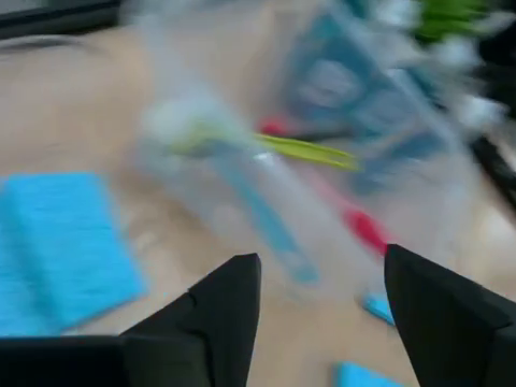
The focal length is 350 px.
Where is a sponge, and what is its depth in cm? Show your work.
Location: (53, 204)
Edges: (40, 174), (101, 312)
Size in pixels = √((101 − 40)² + (312 − 174)²) = 151 px
Actual size ≈ 10.3 cm
Distance from the camera = focal length × actual size ÷ size in pixels = 350 × 10.3 ÷ 151 = 23.9 cm
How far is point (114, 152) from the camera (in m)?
0.301
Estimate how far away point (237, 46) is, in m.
0.427
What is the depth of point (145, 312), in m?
0.266
